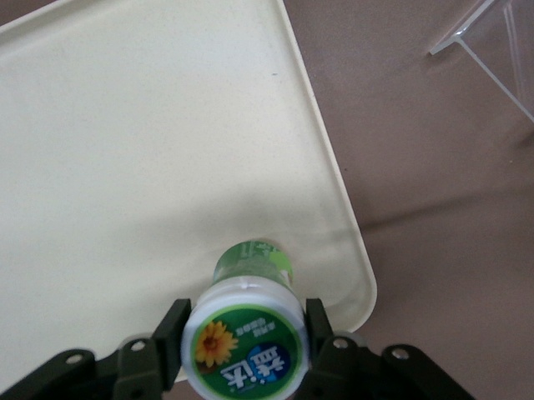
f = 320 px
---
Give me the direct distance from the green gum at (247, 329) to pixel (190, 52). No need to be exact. Around 17 cm.
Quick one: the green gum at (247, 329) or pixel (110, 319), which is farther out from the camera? Pixel (110, 319).
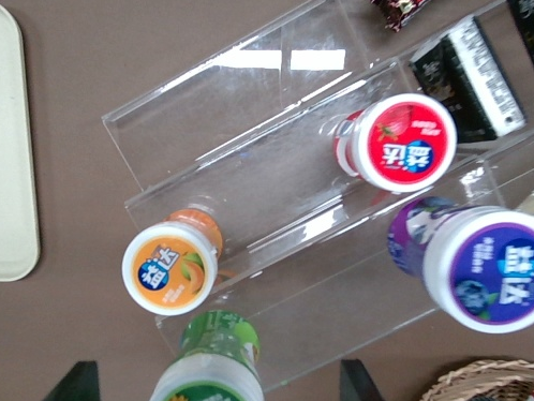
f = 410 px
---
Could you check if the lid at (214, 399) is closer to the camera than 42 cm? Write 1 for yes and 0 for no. 1
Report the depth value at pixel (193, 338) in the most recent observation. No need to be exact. Maybe 23 cm.
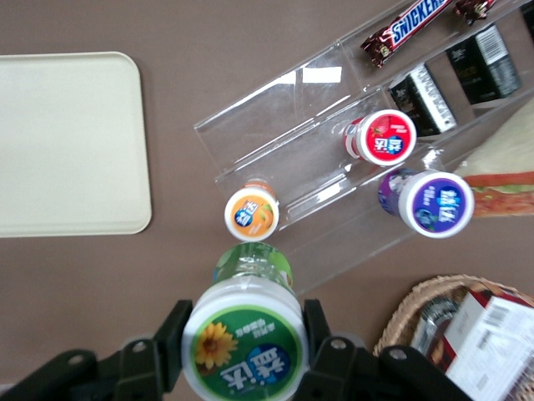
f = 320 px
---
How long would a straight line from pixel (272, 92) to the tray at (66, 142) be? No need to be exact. Close to 32 cm.
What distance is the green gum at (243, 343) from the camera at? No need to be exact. That's 13 cm.
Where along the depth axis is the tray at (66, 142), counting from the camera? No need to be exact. I'd say 48 cm.
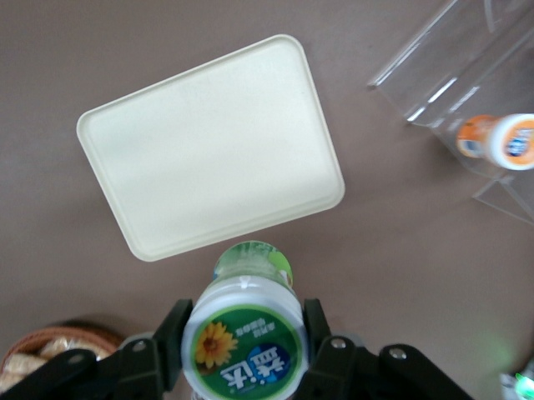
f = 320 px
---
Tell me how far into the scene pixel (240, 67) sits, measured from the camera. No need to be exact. I'd estimate 47 cm.
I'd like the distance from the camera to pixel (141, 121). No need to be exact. Its depth is about 51 cm.
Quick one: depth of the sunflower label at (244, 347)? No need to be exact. Around 13 cm.
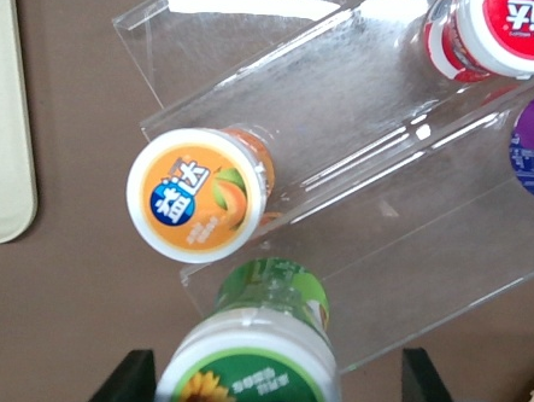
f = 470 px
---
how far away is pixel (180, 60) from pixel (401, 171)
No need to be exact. ~18 cm
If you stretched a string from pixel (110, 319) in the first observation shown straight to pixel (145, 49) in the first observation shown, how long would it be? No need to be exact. About 20 cm apart.
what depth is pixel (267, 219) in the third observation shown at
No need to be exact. 32 cm or so.
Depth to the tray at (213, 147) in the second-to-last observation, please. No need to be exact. About 51 cm from the camera.
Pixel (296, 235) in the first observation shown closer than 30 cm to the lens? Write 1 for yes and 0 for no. 1
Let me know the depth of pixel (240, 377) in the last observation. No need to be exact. Looks like 13 cm.
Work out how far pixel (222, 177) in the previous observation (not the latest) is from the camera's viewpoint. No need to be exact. Roughly 52 cm.
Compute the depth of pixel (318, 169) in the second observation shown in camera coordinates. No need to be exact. About 40 cm from the camera.
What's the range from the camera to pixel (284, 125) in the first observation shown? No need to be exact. It's about 21 cm away.
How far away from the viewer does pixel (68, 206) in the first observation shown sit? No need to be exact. Looks like 23 cm.
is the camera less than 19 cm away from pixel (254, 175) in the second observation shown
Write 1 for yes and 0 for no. 0
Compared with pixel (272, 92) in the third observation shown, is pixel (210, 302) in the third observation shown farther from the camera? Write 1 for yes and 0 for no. 0
